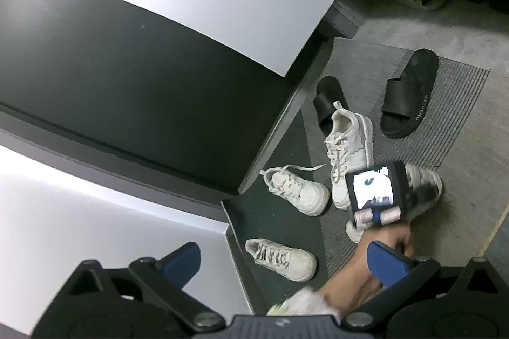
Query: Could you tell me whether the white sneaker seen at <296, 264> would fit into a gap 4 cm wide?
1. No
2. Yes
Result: 1
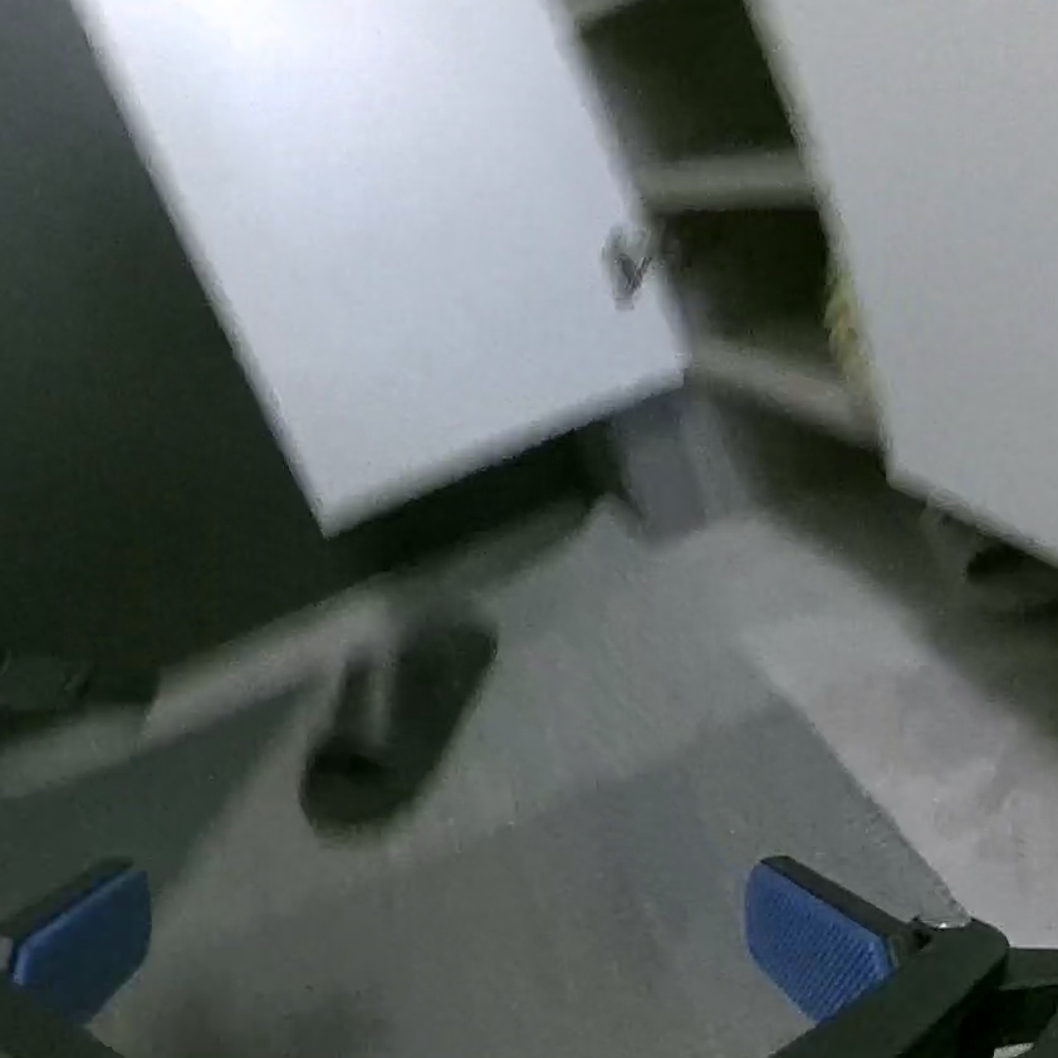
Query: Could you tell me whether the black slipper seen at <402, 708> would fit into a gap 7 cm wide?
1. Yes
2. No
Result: 2
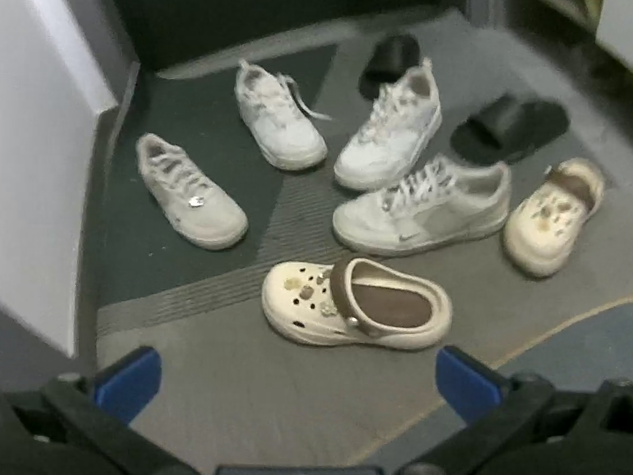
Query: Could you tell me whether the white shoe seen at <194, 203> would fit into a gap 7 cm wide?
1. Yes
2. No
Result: 2
